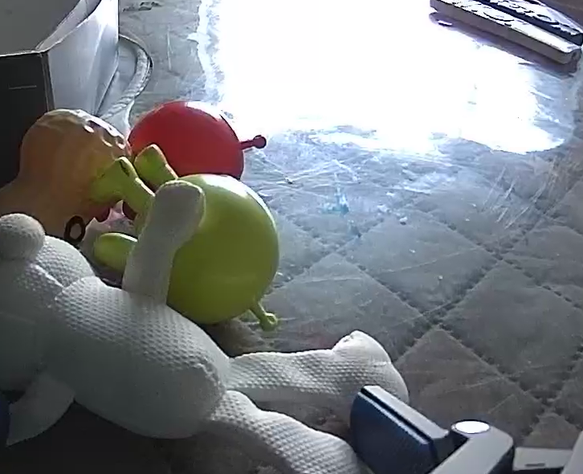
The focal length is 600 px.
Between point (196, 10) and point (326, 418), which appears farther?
point (196, 10)

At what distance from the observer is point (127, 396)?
0.459 ft

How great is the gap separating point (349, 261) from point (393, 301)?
2.7 centimetres

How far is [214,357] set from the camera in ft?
0.478

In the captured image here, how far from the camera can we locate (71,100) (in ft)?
0.842

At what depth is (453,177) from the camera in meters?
0.305

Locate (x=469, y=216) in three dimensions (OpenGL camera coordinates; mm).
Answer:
(85, 10, -276)

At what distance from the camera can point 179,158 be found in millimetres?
224

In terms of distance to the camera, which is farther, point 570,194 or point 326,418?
point 570,194

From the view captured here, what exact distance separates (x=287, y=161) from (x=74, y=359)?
18.0 cm

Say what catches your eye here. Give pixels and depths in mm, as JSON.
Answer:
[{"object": "green toy", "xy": [220, 247], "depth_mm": 178}, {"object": "red ball toy", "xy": [192, 147], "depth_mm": 225}, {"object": "white plush rabbit", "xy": [99, 328], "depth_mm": 145}, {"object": "table", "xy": [541, 215], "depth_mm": 284}, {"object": "orange toy", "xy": [59, 167], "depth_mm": 196}]

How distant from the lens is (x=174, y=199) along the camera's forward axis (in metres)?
0.149

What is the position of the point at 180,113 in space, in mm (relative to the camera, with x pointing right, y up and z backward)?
(-43, 49, -231)

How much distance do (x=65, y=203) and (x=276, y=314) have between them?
3.19 inches

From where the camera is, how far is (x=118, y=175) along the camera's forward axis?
0.637 feet

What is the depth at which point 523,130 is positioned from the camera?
0.363m

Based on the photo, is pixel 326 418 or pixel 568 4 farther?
pixel 568 4

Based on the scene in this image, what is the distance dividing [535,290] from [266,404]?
0.466 ft
